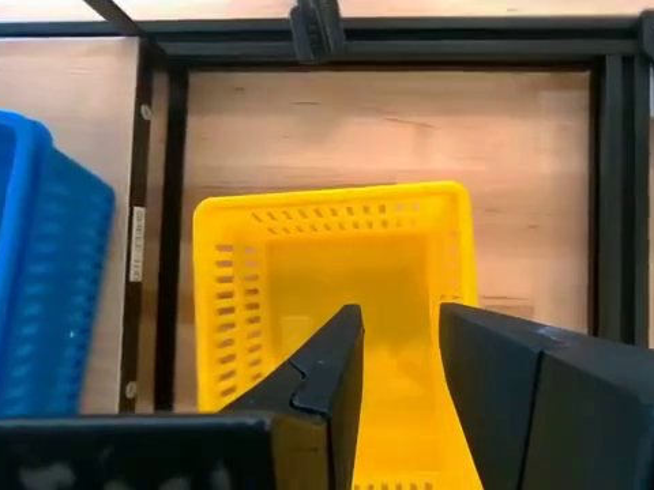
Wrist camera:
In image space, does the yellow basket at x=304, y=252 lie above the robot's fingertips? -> yes
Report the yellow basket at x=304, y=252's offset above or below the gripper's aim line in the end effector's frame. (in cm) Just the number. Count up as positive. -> -3.2
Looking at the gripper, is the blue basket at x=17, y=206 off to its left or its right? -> left
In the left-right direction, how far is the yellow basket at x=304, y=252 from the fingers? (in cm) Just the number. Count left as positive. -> +4.3
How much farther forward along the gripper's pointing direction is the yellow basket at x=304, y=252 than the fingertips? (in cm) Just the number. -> 12.8
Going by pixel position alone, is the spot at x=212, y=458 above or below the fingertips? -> below
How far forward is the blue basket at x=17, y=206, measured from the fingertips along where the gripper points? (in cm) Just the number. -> 5.2
